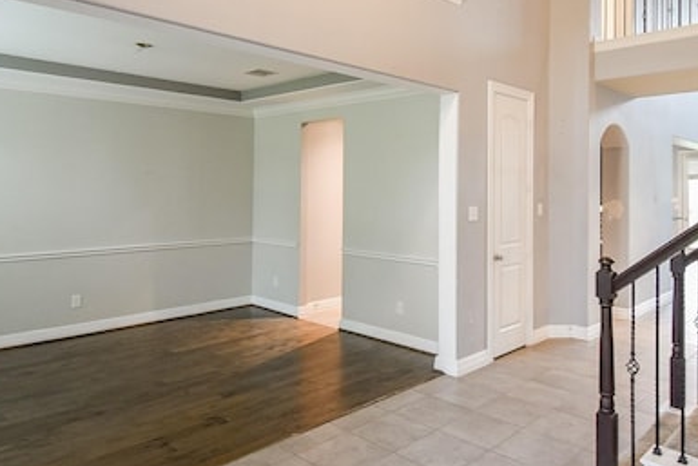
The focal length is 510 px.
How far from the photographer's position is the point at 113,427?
3679 millimetres

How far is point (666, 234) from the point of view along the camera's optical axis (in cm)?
650

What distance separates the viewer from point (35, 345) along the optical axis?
18.6ft

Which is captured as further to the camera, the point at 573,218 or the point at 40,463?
the point at 573,218

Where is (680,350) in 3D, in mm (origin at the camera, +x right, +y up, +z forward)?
(1990, -710, 2813)

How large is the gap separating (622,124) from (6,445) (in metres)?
5.90

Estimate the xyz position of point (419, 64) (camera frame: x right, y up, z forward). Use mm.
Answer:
(530, 1232, 3627)

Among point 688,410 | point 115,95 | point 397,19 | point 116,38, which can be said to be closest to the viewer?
point 688,410

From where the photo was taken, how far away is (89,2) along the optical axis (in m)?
2.31

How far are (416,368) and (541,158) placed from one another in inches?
92.5

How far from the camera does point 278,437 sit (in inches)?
131

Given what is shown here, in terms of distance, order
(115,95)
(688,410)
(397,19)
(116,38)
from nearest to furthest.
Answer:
(688,410) < (397,19) < (116,38) < (115,95)

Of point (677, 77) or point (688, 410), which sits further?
point (677, 77)

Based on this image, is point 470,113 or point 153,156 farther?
point 153,156

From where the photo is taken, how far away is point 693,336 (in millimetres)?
4649

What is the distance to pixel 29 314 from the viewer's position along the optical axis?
5716 millimetres

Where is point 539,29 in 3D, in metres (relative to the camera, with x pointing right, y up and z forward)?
(1.90, 2.03, 4.74)

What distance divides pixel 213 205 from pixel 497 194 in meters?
3.86

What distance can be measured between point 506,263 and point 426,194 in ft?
3.28

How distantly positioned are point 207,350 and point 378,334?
63.5 inches

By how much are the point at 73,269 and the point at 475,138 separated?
4.38 metres

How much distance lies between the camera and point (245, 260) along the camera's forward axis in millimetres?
7131

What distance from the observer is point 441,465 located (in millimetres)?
2817
